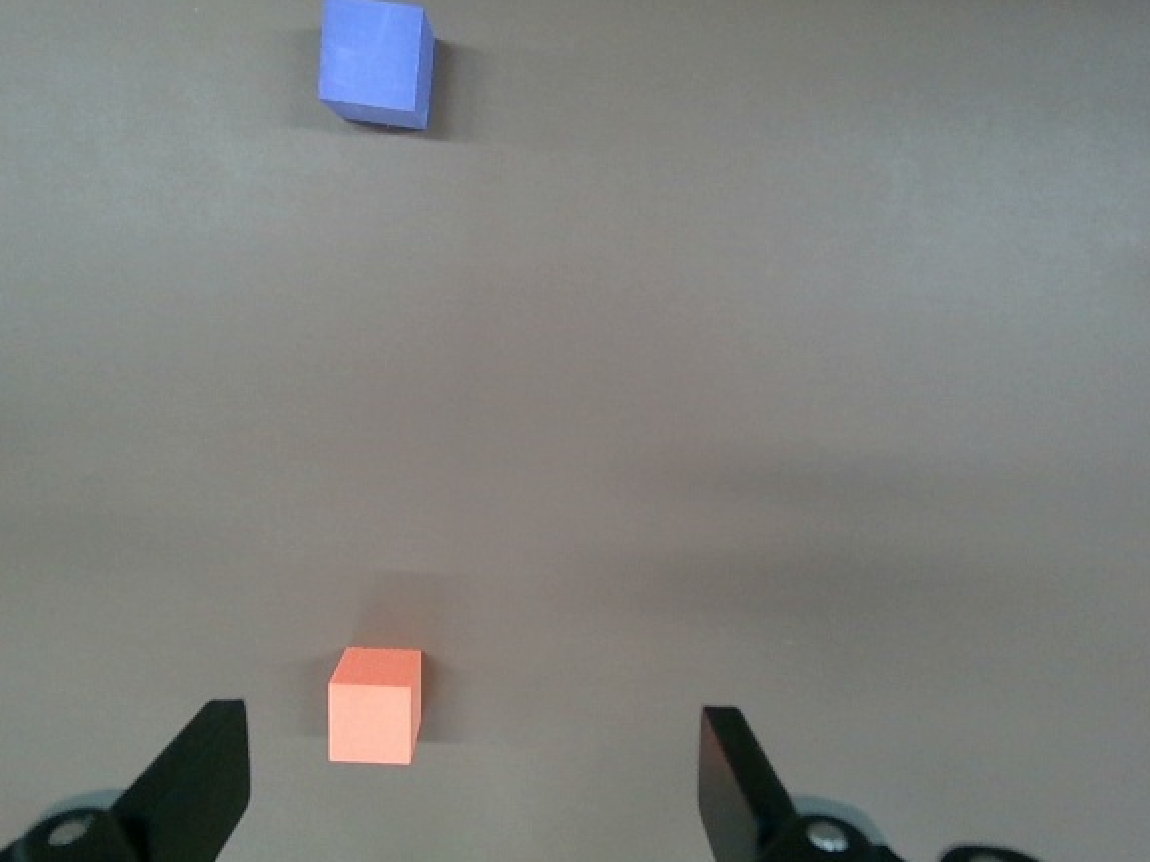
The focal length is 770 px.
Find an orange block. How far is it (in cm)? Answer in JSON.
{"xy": [374, 686], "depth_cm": 55.8}
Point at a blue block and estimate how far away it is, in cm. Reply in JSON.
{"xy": [378, 40], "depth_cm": 46.0}
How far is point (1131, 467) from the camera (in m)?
0.587
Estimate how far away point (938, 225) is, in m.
0.546
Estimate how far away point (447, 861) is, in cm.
65.3
